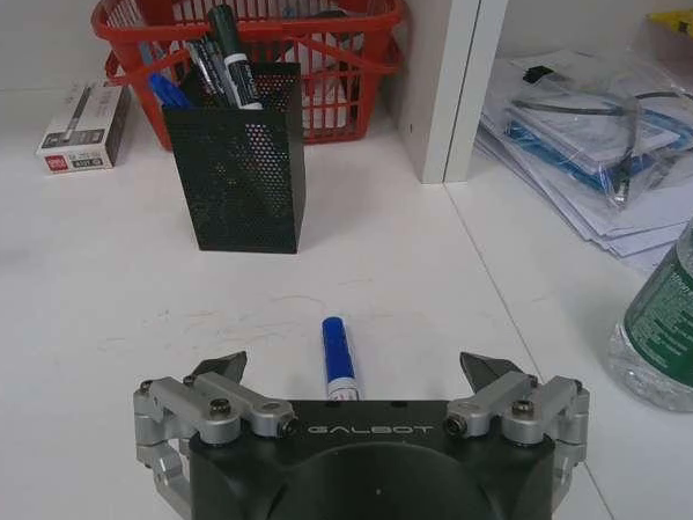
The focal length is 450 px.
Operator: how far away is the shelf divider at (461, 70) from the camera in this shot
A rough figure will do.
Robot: 32 cm
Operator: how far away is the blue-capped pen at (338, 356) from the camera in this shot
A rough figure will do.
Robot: 25 cm
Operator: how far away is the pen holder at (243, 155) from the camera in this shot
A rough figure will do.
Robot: 27 cm
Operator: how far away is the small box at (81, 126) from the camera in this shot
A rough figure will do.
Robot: 40 cm
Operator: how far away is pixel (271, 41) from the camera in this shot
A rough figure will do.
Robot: 34 cm
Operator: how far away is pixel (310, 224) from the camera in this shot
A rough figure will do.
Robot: 35 cm
